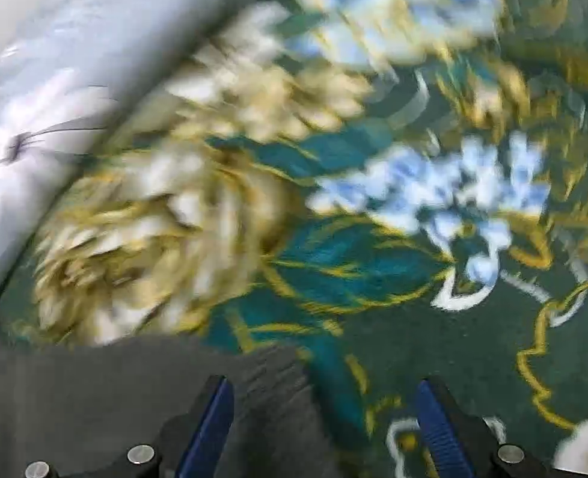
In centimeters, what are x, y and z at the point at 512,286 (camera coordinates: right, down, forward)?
(10.1, 2.0, 15.0)

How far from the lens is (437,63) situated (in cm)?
22.8

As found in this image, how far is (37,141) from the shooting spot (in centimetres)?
27.5

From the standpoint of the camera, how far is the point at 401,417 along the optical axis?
141 mm

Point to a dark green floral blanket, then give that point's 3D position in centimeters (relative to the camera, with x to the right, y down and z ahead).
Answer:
(444,205), at (7.7, -1.9, 18.0)

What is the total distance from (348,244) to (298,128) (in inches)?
3.69

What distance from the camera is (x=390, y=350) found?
0.513 feet

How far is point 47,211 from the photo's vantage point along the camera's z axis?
284 millimetres

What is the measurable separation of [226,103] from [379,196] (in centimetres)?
15.2

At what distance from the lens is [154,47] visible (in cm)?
29.3

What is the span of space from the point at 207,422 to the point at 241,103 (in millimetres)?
237

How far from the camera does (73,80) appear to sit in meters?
0.287

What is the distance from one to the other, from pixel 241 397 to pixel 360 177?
0.433 ft

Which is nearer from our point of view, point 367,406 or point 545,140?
point 367,406

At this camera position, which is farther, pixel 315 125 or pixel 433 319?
pixel 315 125

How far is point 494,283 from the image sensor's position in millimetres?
154

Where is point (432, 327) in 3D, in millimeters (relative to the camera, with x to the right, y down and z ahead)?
(62, 39, 155)

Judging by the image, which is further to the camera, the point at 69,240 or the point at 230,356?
the point at 69,240
